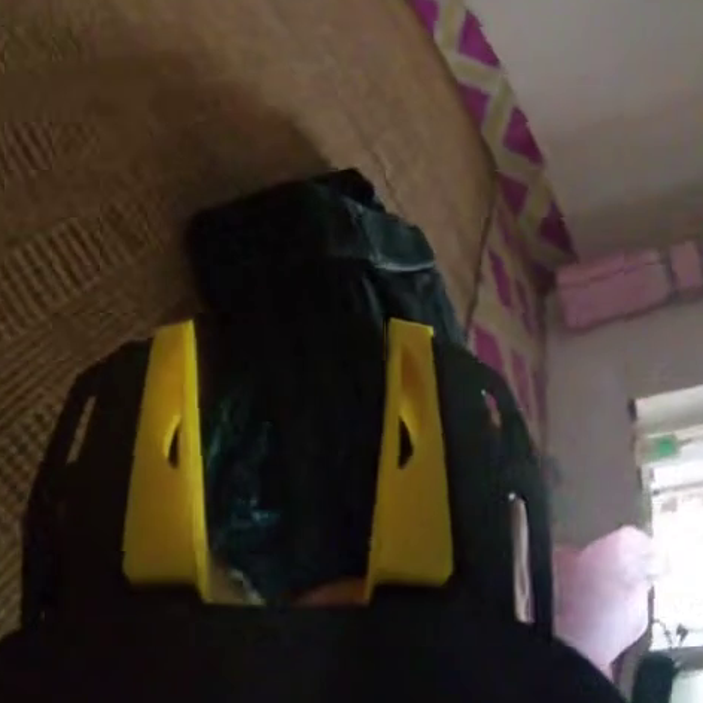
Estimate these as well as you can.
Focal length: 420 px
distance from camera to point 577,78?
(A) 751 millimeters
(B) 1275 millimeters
(B) 1275 millimeters
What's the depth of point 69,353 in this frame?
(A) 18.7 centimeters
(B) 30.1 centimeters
(A) 18.7 centimeters
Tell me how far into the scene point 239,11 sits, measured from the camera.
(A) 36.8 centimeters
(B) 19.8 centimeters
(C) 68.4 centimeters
(A) 36.8 centimeters
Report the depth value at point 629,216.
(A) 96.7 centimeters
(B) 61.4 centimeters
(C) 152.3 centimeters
(C) 152.3 centimeters
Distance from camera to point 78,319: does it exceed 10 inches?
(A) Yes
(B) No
(B) No
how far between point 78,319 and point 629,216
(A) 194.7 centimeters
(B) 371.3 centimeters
(A) 194.7 centimeters
